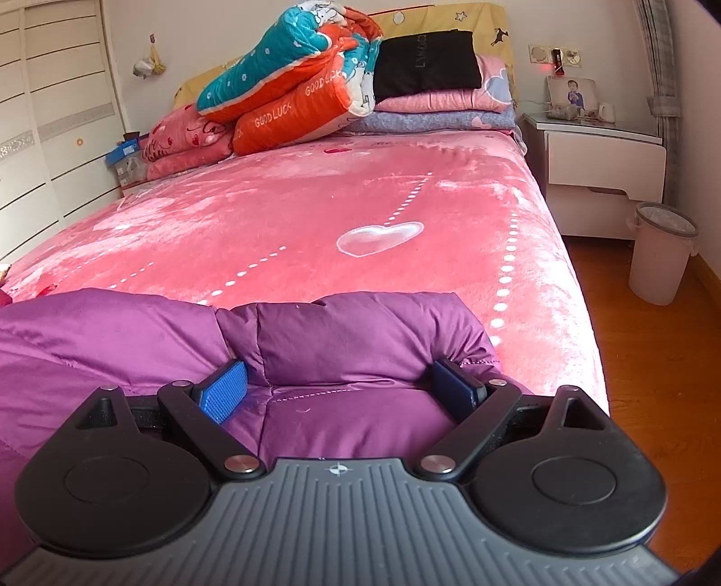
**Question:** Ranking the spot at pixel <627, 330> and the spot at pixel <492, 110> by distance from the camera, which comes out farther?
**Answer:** The farther one is the spot at pixel <492, 110>.

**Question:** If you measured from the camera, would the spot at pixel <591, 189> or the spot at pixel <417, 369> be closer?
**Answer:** That's the spot at pixel <417, 369>.

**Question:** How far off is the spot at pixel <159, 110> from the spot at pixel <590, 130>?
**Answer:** roughly 237.5 cm

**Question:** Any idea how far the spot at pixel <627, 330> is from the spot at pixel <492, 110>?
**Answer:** Close to 80.9 cm.

